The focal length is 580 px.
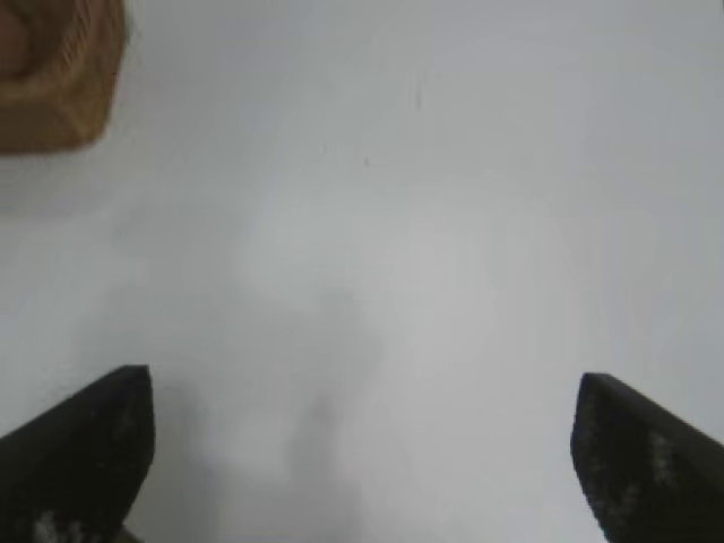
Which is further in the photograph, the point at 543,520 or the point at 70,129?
the point at 70,129

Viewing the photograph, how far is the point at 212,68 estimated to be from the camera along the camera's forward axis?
0.48m

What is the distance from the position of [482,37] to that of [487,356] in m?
0.27

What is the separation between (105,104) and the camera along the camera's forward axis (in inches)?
17.79

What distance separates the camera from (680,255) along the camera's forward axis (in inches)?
14.81

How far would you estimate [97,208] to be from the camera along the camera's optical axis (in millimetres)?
427

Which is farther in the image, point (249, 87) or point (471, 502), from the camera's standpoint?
point (249, 87)

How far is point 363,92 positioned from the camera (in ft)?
1.50

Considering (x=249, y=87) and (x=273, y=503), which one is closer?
(x=273, y=503)

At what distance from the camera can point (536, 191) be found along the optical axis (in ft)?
1.33

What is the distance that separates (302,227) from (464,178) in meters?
0.12

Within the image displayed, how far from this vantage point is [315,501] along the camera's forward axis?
0.32 metres

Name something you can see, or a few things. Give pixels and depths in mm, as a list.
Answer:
- basket (57, 109): 395 mm

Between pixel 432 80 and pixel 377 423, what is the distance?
0.27 m

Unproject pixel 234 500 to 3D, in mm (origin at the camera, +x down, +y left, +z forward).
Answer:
(136, 74, 329)

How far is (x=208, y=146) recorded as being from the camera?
0.44m

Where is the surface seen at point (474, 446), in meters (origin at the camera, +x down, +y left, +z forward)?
(0.107, -0.062, 0.331)

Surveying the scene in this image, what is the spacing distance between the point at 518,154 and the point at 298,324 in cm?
19.9
